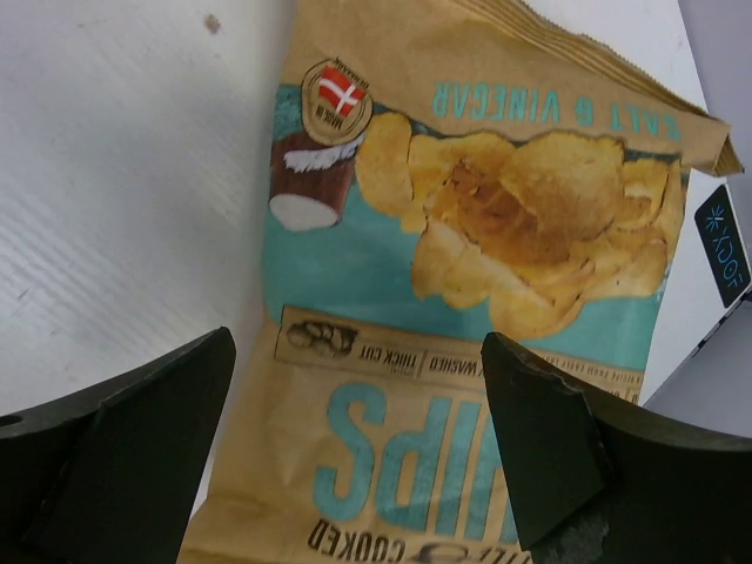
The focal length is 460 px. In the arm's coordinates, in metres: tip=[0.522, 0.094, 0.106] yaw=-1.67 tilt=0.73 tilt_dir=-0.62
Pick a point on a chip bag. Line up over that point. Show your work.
Chip bag: pixel (478, 170)
Going straight down, the gripper lands at: (339, 323)
Offset right in the image ~ 0.050 m
Offset up in the image ~ 0.052 m
Image right, in the arm's axes = (cos(yaw), sin(yaw)) = (cos(-1.67), sin(-1.67)) = (-0.099, -0.995)
Image up, in the arm's axes = (-sin(yaw), cos(yaw)) = (0.995, -0.099)
Move = offset right * image right + offset up * image up = 0.050 * (-0.099, -0.995) + 0.052 * (0.995, -0.099) = (0.047, -0.055) m
Target = tip + move = (0.522, 0.094) + (0.047, -0.055) = (0.569, 0.039) m
Distance to move = sqrt(0.047**2 + (-0.055)**2) = 0.072 m
Lined up already (within 0.02 m)? 0.072 >= 0.02, so no
